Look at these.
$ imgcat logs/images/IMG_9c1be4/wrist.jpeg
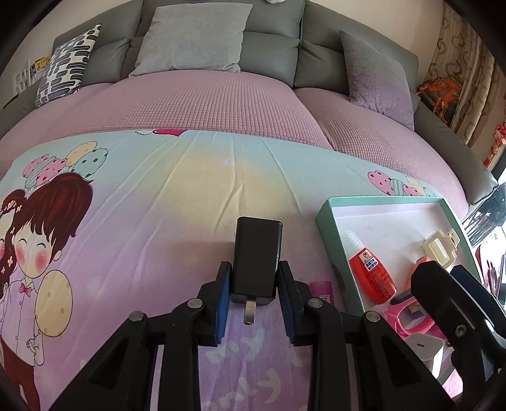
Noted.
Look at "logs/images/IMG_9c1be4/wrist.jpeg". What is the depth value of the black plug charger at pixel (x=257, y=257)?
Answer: approx. 4.5 inches
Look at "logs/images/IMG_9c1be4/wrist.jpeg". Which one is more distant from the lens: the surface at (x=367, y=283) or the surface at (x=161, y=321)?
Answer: the surface at (x=367, y=283)
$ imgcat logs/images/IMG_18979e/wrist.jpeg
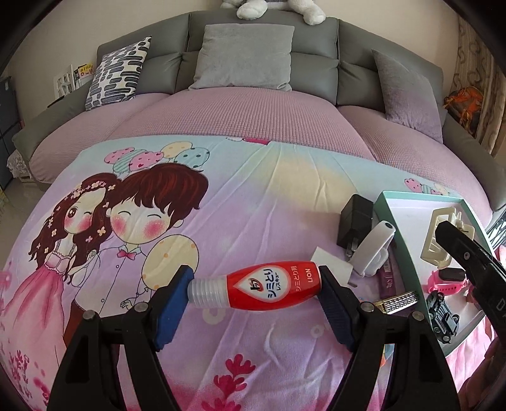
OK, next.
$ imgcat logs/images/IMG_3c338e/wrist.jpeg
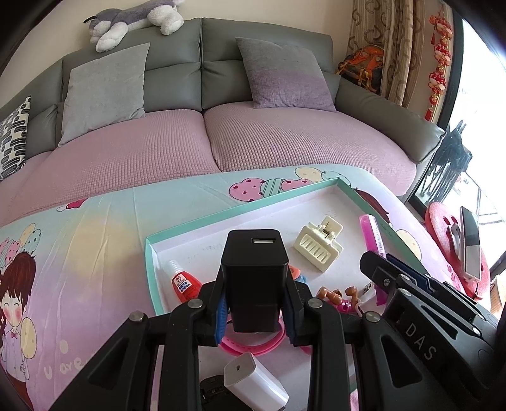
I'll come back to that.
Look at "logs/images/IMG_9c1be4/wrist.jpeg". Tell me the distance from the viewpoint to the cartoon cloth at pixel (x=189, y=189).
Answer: approx. 7.1 inches
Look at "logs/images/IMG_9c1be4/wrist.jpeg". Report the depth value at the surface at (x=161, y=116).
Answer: approx. 11.3 inches
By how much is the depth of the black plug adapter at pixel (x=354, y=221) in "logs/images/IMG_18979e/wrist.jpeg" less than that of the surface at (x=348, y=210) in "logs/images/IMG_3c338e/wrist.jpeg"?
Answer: 3.8 inches
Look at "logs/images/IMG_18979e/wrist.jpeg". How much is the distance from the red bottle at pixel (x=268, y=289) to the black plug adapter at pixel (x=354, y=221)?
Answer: approx. 5.2 inches
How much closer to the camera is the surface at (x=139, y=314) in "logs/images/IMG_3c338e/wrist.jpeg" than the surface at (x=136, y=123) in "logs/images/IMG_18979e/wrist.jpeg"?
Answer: 14.5 inches
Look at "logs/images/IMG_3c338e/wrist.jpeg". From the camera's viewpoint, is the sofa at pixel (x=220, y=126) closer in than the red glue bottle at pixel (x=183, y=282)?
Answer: no
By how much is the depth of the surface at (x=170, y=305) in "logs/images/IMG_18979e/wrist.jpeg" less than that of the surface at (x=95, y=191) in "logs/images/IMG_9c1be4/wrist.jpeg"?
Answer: 3.2 inches
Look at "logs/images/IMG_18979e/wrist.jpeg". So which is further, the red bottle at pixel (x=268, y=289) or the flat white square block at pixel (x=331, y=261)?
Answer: the flat white square block
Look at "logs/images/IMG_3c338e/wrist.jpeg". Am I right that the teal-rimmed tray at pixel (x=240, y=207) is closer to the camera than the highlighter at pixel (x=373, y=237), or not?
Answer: no
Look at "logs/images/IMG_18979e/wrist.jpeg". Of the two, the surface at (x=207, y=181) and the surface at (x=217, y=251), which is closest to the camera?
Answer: the surface at (x=217, y=251)
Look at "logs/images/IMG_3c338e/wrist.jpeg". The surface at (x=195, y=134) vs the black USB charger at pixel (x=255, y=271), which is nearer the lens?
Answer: the black USB charger at pixel (x=255, y=271)
